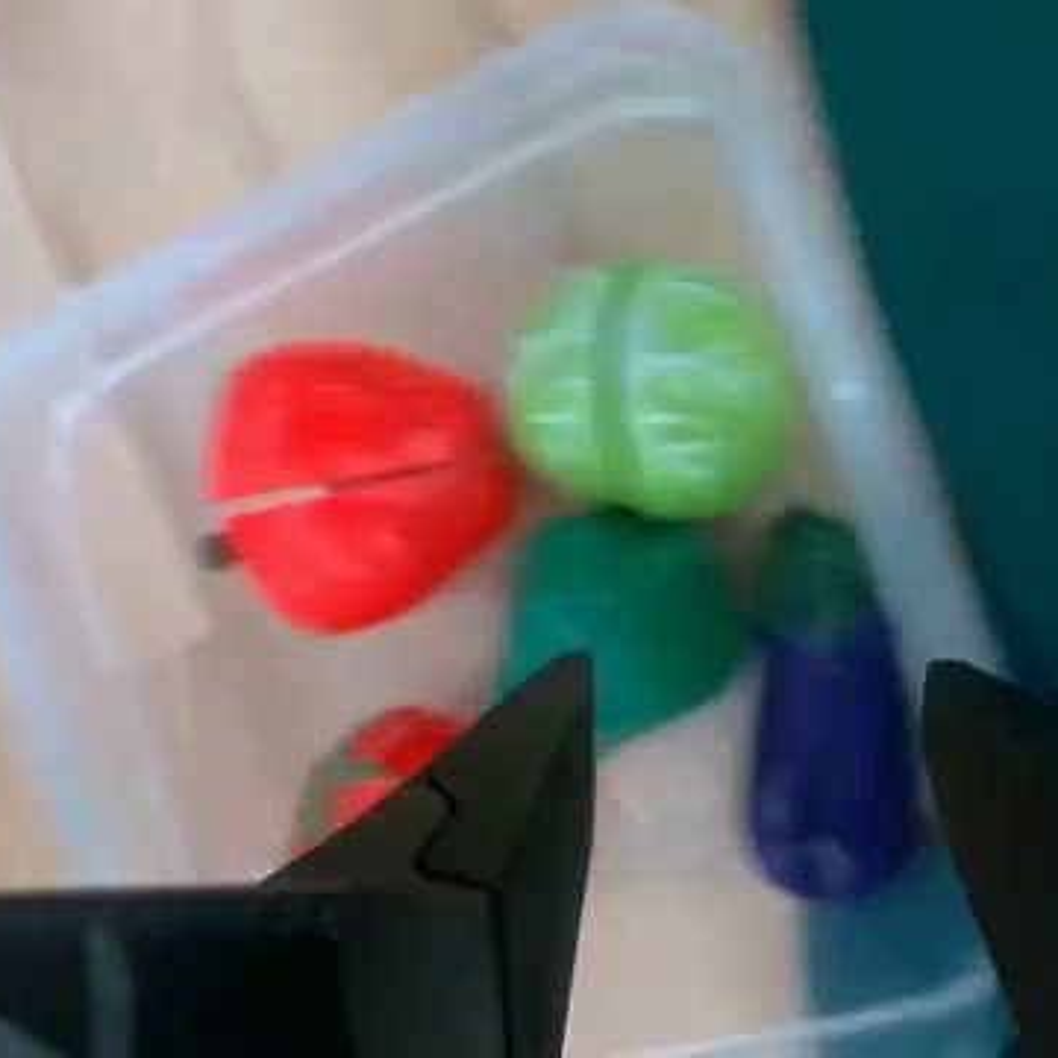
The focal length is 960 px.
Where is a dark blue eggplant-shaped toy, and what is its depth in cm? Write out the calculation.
Position in the image: (830, 747)
Endpoints: (833, 518), (833, 900)
Apparent size = 900 − 518 = 382 px
Physical size ≈ 7.2 cm
Distance from the camera = focal length × physical size / apparent size = 960 × 7.2 / 382 = 18.1 cm
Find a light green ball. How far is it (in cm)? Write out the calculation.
Position in the image: (645, 389)
Endpoints: (511, 369), (799, 410)
Apparent size = √((799 − 511)² + (410 − 369)²) = 291 px
Physical size ≈ 5.2 cm
Distance from the camera = focal length × physical size / apparent size = 960 × 5.2 / 291 = 17.2 cm
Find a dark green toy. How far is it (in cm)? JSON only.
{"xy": [621, 601], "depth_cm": 17.3}
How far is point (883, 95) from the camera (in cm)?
18.9
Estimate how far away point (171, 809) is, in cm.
26.2
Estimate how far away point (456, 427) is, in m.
0.18
